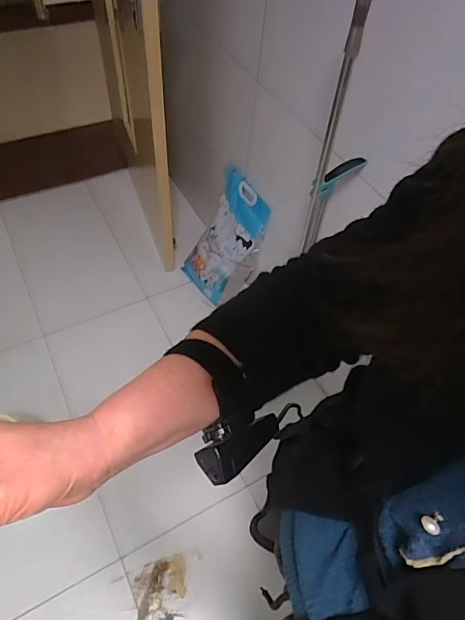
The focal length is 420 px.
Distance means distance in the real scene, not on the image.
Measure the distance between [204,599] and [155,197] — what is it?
1.506m

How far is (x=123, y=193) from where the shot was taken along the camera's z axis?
6.219 feet

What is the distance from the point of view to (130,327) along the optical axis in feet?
5.540

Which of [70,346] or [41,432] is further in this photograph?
[70,346]

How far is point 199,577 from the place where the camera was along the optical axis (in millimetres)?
1155

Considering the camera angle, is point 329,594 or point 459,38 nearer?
point 329,594

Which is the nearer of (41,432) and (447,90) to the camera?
(41,432)

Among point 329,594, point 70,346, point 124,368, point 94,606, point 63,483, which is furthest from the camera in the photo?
point 124,368

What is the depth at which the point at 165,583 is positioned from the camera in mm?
1139

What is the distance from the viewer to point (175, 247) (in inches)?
73.47

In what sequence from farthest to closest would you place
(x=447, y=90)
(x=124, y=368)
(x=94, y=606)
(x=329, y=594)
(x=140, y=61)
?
(x=124, y=368) → (x=140, y=61) → (x=94, y=606) → (x=447, y=90) → (x=329, y=594)

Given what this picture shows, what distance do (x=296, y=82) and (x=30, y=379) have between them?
1.545 metres

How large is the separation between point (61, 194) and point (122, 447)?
6.193 ft

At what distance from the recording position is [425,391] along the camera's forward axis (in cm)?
28.5

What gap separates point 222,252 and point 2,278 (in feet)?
3.023

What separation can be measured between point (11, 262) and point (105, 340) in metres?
0.526

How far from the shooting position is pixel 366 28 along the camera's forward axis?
26.62 inches

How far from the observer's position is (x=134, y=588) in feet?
3.733

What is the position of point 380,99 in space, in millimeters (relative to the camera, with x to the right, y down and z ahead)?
(288, -408, 822)

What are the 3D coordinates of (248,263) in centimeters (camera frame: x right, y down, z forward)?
(5.8, -17.3, 158.9)

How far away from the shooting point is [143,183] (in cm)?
192.0

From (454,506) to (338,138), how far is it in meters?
0.806

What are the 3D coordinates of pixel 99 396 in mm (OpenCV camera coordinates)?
(-573, 372, 1819)
